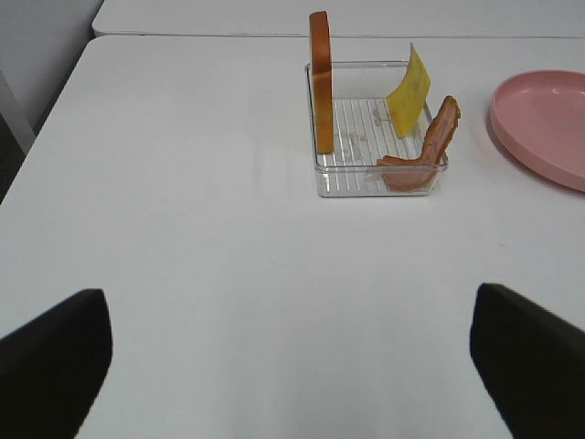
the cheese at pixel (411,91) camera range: 53.3cm
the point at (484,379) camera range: 11.5cm
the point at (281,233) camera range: 44.5cm
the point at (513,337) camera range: 10.2cm
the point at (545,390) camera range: 9.2cm
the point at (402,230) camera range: 45.1cm
